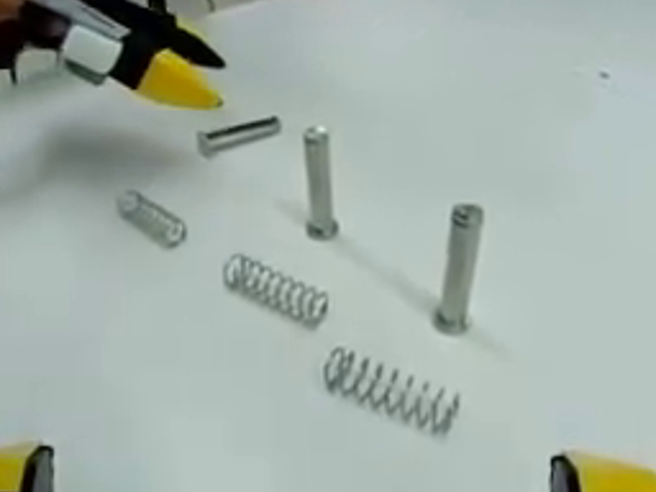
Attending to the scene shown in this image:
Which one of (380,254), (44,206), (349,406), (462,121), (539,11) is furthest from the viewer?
(539,11)

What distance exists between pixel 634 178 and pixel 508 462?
22.8cm

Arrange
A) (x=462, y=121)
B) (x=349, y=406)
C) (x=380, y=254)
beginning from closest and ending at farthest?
(x=349, y=406) < (x=380, y=254) < (x=462, y=121)

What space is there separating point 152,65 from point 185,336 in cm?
16.5

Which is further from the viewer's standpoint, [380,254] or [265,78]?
[265,78]

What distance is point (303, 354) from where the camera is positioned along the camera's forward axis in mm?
220

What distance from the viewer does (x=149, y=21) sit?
1.053 ft

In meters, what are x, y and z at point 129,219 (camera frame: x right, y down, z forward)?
(-0.116, -0.015, 0.304)

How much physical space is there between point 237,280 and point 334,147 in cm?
13.9

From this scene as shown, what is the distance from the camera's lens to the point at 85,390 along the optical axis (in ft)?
0.68

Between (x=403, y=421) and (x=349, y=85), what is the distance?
0.32 m

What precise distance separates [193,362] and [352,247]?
100 mm

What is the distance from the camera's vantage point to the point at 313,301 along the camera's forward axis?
23.8cm

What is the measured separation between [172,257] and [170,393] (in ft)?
0.29

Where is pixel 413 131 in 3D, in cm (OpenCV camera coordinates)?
(6.1, -7.9, 37.1)

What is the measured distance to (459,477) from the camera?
6.78 inches

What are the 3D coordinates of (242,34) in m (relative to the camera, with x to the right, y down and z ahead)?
(-0.097, -0.245, 0.590)

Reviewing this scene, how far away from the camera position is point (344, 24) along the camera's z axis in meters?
0.60

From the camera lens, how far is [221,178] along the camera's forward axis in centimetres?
33.4

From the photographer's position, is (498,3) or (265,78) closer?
(265,78)

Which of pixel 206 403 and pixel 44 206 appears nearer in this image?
pixel 206 403

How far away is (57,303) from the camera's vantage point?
9.79 inches

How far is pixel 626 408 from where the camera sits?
0.19 metres
